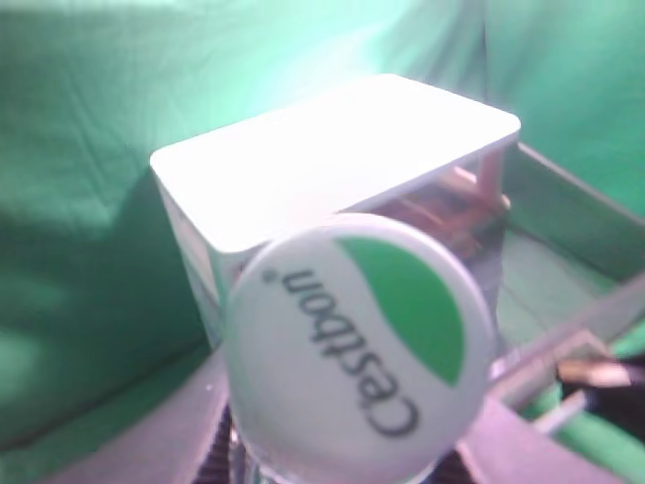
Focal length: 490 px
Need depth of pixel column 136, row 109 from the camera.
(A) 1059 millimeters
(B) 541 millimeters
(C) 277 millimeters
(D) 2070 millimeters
B
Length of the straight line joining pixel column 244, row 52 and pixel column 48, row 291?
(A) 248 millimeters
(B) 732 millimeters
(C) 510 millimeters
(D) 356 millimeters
D
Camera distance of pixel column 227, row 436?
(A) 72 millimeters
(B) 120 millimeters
A
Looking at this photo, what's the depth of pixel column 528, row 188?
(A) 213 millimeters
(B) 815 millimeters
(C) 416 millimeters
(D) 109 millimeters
B
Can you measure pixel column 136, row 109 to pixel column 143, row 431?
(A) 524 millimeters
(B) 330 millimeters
A
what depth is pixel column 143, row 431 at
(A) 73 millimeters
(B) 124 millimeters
A
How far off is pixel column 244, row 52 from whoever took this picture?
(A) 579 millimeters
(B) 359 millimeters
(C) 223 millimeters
A
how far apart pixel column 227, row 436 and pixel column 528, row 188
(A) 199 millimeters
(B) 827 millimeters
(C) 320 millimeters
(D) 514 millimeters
B
